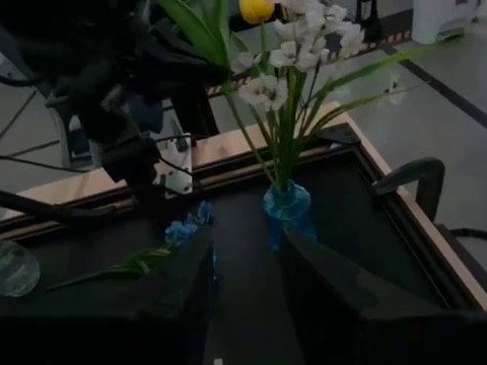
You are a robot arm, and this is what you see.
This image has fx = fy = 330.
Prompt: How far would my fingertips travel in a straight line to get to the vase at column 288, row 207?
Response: 0.303 m

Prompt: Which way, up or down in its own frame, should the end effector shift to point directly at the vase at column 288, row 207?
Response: down

